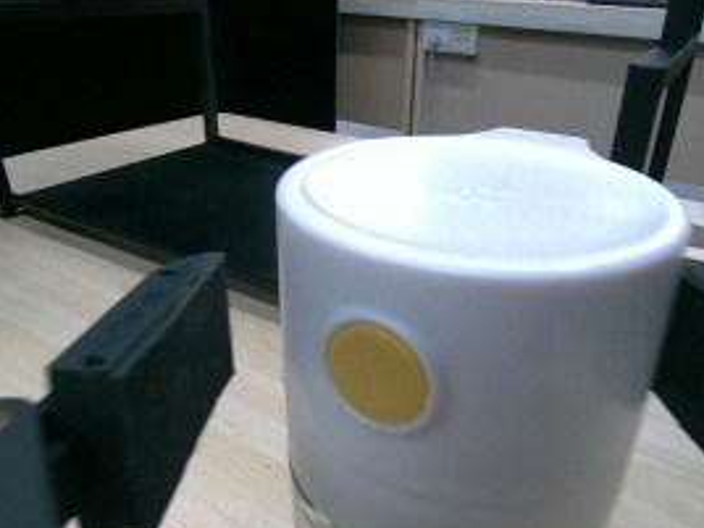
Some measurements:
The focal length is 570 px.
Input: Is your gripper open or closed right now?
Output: Open, with its jaws apart
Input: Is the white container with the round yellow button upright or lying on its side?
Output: It is standing upright.
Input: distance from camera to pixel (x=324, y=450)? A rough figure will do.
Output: approximately 8 centimetres
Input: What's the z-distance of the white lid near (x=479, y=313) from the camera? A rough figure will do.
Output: approximately 6 centimetres
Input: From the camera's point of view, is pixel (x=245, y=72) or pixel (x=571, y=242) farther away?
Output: pixel (x=245, y=72)
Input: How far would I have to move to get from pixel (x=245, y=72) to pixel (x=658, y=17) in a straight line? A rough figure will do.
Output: approximately 103 centimetres
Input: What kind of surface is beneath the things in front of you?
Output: They are on a pale, wood-grained tabletop.
